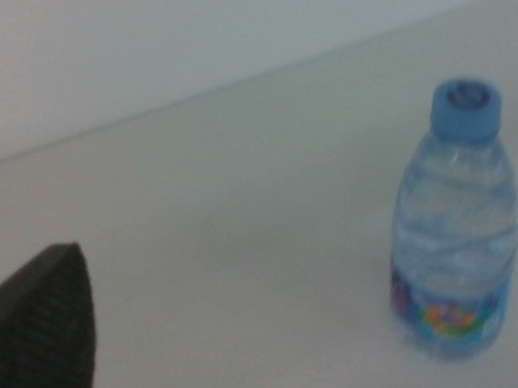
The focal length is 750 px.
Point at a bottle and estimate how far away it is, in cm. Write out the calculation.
Pixel: (457, 198)
Opposite edges: (394, 215), (515, 221)
Apparent size = √((515 - 394)² + (221 - 215)²) = 121 px
Physical size ≈ 5.9 cm
Depth = focal length · physical size / apparent size = 750 · 5.9 / 121 = 36.6 cm
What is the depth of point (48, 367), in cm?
9.9
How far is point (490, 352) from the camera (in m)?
0.420
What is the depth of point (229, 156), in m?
0.573
